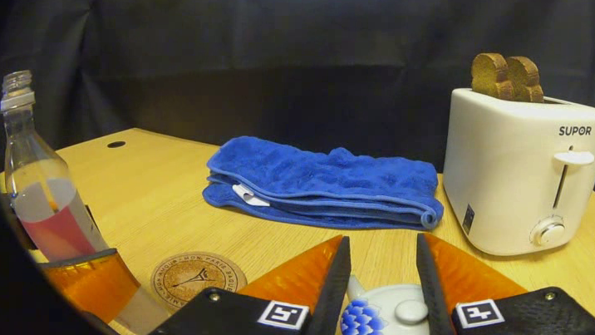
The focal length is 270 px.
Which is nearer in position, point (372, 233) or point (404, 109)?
point (372, 233)

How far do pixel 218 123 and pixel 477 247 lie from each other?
49.6cm

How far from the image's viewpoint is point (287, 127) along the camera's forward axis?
0.463 metres

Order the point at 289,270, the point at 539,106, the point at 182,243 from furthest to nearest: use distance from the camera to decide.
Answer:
the point at 182,243, the point at 539,106, the point at 289,270

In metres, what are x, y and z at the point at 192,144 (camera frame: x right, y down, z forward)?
(-0.248, -0.049, 0.586)

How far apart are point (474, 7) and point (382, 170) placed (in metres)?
0.323

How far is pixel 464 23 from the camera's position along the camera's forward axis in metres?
0.279

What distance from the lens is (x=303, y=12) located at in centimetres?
36.5

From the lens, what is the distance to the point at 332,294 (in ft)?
0.305

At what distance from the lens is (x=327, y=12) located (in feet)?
1.149

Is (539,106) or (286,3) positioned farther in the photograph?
(286,3)

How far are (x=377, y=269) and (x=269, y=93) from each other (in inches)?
14.13

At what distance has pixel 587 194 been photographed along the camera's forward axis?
0.128 m

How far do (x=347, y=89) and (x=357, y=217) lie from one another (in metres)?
0.226

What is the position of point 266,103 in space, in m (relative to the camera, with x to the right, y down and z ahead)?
(-0.059, -0.124, 0.460)

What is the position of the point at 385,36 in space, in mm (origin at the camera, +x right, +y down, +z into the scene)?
(121, -221, 334)

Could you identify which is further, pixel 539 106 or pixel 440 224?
pixel 440 224

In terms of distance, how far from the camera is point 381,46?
343 millimetres

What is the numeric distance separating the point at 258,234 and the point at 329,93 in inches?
10.42

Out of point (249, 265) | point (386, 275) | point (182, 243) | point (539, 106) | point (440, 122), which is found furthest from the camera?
point (440, 122)

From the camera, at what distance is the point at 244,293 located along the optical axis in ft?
0.303

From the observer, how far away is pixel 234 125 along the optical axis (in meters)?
0.511

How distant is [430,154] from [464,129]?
5.91 inches
